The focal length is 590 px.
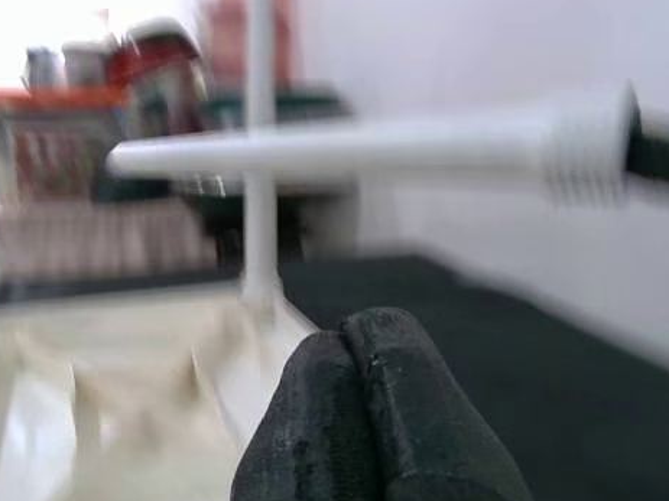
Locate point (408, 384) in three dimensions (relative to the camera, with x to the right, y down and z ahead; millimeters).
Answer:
(9, 16, 70)

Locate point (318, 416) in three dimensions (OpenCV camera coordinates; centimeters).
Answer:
(-0.2, 1.9, 6.6)

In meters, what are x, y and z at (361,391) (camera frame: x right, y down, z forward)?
(0.003, 0.018, 0.073)

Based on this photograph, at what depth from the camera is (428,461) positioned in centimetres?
6.0

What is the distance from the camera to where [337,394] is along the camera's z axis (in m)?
0.069

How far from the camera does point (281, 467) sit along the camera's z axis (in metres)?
0.061

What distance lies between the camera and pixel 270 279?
65.0cm

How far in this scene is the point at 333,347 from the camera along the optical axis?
8.1 centimetres

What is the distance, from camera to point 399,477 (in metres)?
0.060

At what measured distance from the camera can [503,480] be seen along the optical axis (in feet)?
0.200

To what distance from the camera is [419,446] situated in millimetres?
62

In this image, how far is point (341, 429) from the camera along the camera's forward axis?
0.213ft
